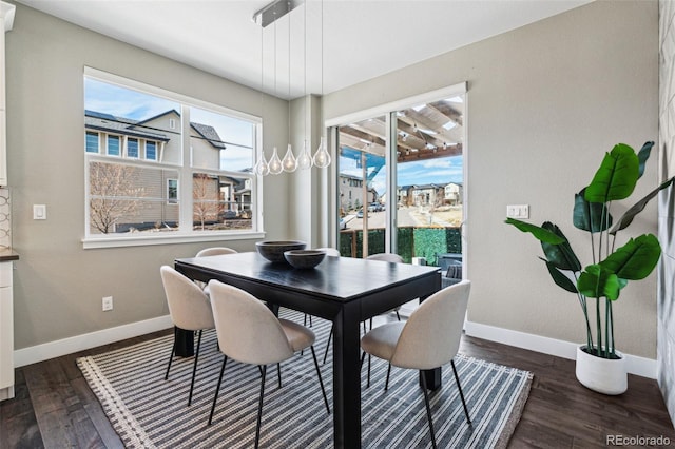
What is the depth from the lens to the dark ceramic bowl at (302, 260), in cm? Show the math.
Opposite edges: (283, 255), (326, 255)
Real size parallel to the image plane: about 26.5 cm
Apparent size = 326 - 283 = 43 px
Focal length: about 320 px
Distance from the camera = focal length * real size / apparent size = 320 * 26.5 / 43 = 197.2 cm
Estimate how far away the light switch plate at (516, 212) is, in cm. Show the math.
Opposite edges: (506, 211), (529, 211)
Real size parallel to the image plane: about 20.4 cm
Apparent size = 529 - 506 = 23 px
Distance from the camera = focal length * real size / apparent size = 320 * 20.4 / 23 = 283.8 cm
